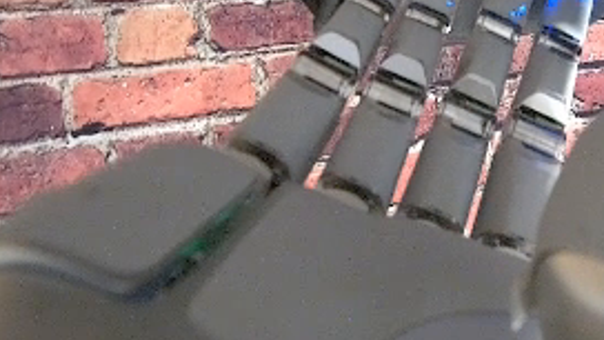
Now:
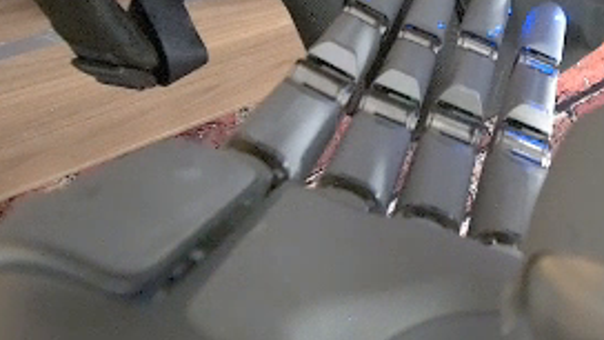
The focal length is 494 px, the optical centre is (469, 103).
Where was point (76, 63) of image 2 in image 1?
out of view
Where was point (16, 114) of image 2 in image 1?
out of view
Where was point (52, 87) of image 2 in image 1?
out of view
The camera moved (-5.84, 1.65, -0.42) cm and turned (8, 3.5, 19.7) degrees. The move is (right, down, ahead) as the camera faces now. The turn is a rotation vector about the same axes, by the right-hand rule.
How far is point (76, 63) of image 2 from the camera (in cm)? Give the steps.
Same point in image 1: out of view, so can't triangulate
Estimated depth ≈ 26.3 cm
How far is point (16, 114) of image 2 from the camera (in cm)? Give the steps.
Same point in image 1: out of view, so can't triangulate
Estimated depth ≈ 38.8 cm
